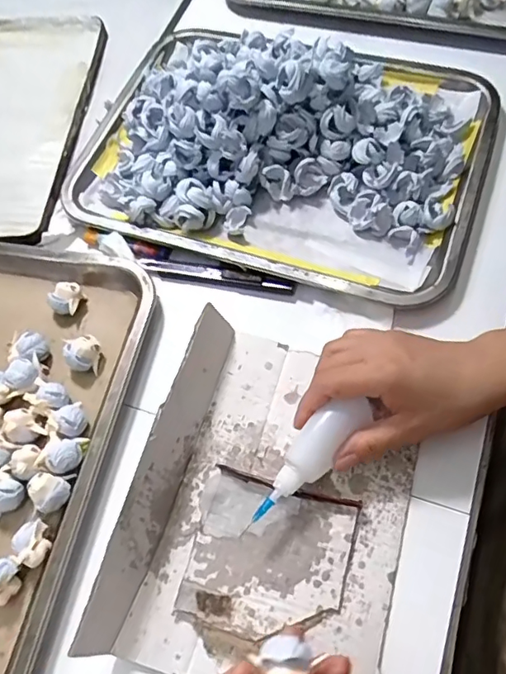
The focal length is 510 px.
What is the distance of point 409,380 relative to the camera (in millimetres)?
304

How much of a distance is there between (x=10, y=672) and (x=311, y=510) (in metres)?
0.202

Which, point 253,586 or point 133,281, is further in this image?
point 133,281

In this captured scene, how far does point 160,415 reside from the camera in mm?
330

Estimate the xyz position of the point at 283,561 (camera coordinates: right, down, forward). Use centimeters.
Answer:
(2.0, 14.5, 32.4)

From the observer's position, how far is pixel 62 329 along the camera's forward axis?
0.422 metres

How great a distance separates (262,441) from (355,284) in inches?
5.45

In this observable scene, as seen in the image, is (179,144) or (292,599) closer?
(292,599)

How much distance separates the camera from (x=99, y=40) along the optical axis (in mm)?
561

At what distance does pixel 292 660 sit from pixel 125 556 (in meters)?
0.128

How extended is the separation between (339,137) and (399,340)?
0.626 ft

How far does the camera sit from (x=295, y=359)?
15.44 inches

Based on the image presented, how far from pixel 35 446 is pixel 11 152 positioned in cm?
30.5

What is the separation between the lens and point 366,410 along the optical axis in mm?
329

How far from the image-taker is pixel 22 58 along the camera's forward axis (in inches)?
21.87

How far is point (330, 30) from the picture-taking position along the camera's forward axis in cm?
50.1

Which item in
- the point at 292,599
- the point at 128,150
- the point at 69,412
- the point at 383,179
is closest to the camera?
the point at 292,599

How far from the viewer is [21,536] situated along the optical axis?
1.088 ft

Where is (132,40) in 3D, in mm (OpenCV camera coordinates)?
(-124, -307, 559)

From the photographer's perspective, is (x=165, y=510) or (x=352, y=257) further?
(x=352, y=257)

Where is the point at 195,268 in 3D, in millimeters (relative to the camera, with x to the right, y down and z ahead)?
(-47, -57, 433)

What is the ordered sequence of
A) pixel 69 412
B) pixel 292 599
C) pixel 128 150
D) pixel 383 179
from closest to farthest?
pixel 292 599 < pixel 69 412 < pixel 383 179 < pixel 128 150

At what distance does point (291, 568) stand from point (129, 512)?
10.9cm
